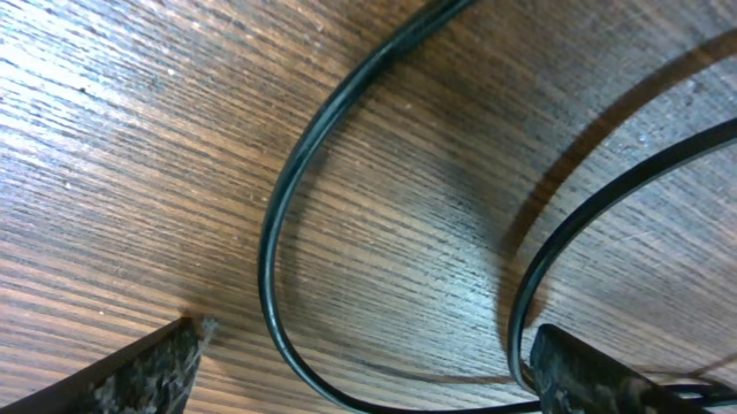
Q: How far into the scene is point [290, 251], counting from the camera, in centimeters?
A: 8.1 cm
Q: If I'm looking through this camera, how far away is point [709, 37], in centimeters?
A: 5.6 cm
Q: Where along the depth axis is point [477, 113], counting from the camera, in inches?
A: 2.5 in
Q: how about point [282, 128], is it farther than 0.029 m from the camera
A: yes
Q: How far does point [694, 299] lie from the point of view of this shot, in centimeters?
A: 9.5 cm
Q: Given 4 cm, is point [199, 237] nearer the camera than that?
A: no
